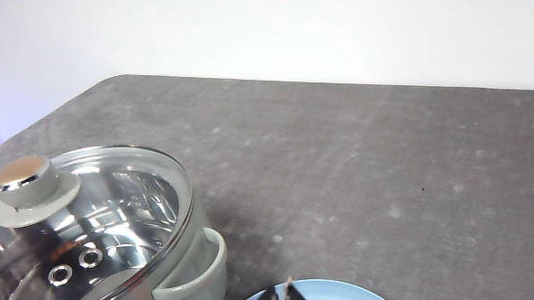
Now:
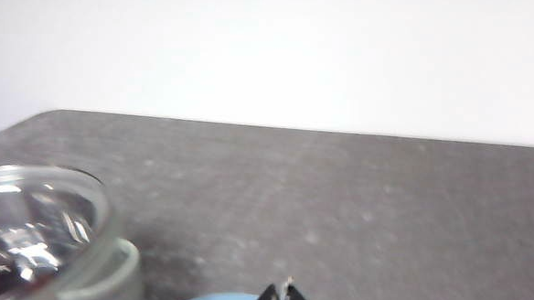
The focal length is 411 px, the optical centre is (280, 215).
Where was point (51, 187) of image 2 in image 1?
[131, 168]
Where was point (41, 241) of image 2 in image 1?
[123, 219]
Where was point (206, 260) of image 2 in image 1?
[284, 238]
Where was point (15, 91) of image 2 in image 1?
[78, 57]
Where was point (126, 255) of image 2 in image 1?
[212, 244]
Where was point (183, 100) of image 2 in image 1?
[245, 58]
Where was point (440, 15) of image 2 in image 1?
out of view
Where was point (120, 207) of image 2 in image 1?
[192, 179]
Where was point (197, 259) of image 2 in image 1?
[275, 237]
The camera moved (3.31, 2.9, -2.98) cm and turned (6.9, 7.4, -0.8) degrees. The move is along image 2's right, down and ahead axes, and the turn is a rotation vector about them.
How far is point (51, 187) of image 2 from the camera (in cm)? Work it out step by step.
Match in image 1: (131, 168)
Lens distortion: small
Corrected for the turn = (131, 168) rotated by (-6.9, -7.4, 0.8) degrees = (69, 214)
Disparity in y = 214 - 187 = 27 px
Pixels from centre = 214 - 215 = -1 px
Depth = (focal length * move down - pixels from centre * move ahead) / disparity = (411 * 2.9 - (-1) * (-2.98)) / 27 = (1191.9 - 2.98) / 27 = 1188.92 / 27 = 44.0 cm
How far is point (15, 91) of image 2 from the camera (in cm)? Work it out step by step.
Match in image 1: (78, 57)
Lens distortion: small
Corrected for the turn = (78, 57) rotated by (-6.9, -7.4, 0.8) degrees = (19, 99)
Disparity in y = 99 - 91 = 8 px, too small to triangulate
Depth ≈ 103.2 cm
